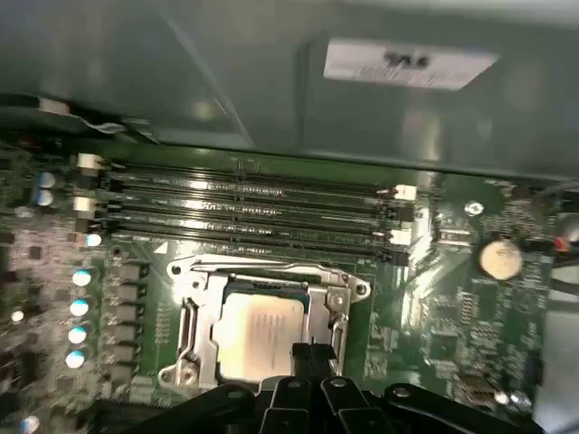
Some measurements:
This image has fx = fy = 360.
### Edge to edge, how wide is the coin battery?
2.1 cm

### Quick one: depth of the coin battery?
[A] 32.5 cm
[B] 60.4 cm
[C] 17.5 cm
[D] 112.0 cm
[C] 17.5 cm

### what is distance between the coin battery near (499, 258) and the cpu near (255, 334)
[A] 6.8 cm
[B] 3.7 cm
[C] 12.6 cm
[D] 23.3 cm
[C] 12.6 cm

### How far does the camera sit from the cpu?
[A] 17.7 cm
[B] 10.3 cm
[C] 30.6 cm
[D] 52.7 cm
[A] 17.7 cm

